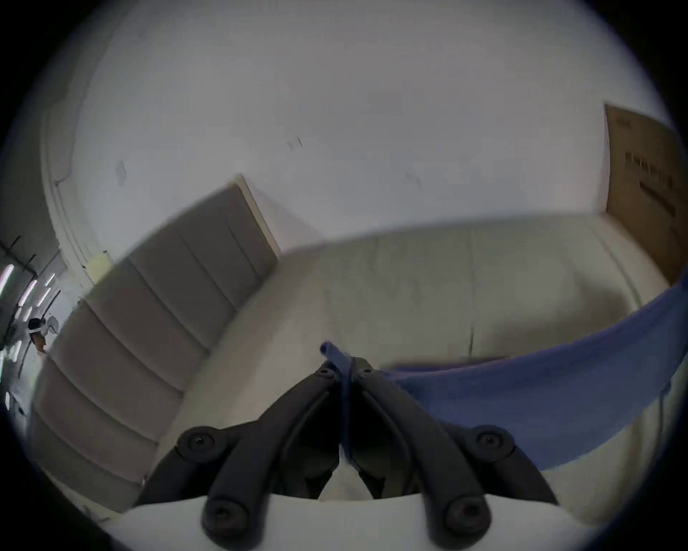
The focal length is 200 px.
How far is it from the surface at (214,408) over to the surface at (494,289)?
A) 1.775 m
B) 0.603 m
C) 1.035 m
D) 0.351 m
B) 0.603 m
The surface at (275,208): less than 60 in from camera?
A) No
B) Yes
B) Yes
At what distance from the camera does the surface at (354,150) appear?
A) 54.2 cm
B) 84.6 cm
A) 54.2 cm
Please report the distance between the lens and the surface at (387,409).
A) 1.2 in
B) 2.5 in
B) 2.5 in
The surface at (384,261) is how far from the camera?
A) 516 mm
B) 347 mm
A) 516 mm
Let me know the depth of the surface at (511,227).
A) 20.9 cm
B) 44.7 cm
B) 44.7 cm
